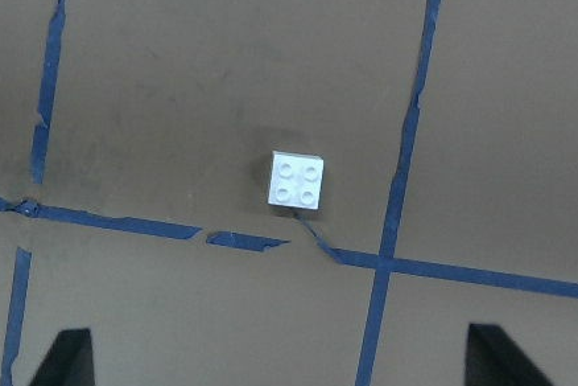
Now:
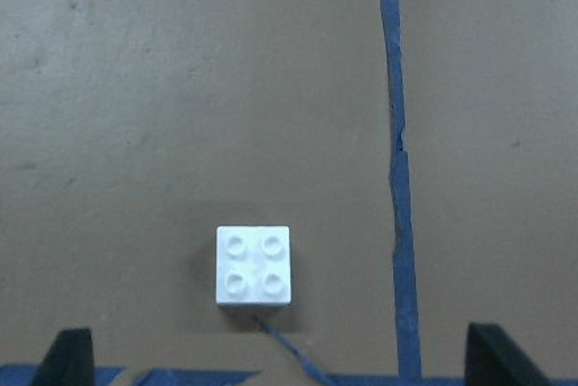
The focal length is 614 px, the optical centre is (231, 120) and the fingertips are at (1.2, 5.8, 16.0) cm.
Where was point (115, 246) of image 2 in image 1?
[201, 150]
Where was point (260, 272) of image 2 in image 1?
[300, 188]
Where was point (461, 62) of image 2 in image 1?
[481, 42]
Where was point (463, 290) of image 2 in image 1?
[436, 208]
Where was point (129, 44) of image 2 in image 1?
out of view
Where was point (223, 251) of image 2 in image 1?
[277, 172]
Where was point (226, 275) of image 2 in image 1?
[277, 188]
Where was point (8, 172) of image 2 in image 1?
[125, 88]
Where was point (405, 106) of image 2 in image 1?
[427, 73]
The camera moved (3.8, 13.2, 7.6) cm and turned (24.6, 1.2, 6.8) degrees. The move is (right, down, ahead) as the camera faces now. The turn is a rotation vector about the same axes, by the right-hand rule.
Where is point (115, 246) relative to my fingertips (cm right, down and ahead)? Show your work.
Same point in image 1: (201, 150)
Lens distortion: small
Corrected for the turn = (201, 150) rotated by (-24.6, -1.2, -6.8) degrees = (205, 443)
Parallax in y = 443 − 246 = 197 px
Pixels from centre = 443 − 120 = 323 px
Depth = (focal length × move down − pixels from centre × move ahead) / parallax = (614 × 13.2 − 323 × 7.6) / 197 = (8104.8 − 2454.8) / 197 = 5650 / 197 = 28.7 cm
Right of the camera = (x − centre x) × depth / focal length = (115 − 231) × 28.7 / 614 = -5.4 cm
Down from the camera = (y − centre y) × depth / focal length = (246 − 120) × 28.7 / 614 = 5.9 cm
Offset = (right, down, depth) − fingertips = (-5.4, 5.9, 28.7) − (1.2, 5.8, 16.0) = (-6.6, 0.1, 12.7) cm
Between the fingers? no
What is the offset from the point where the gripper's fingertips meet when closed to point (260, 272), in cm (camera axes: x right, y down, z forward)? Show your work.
Same point in image 1: (300, 188)
Lens distortion: small
Corrected for the turn = (300, 188) rotated by (-24.6, -1.2, -6.8) degrees = (323, 476)
Parallax in y = 476 − 272 = 204 px
Pixels from centre = 476 − 120 = 356 px
Depth = (focal length × move down − pixels from centre × move ahead) / parallax = (614 × 13.2 − 356 × 7.6) / 204 = (8104.8 − 2705.6) / 204 = 5399.2 / 204 = 26.5 cm
Right of the camera = (x − centre x) × depth / focal length = (260 − 231) × 26.5 / 614 = 1.3 cm
Down from the camera = (y − centre y) × depth / focal length = (272 − 120) × 26.5 / 614 = 6.6 cm
Offset = (right, down, depth) − fingertips = (1.3, 6.6, 26.5) − (1.2, 5.8, 16.0) = (0.1, 0.8, 10.5) cm
Between the fingers? no
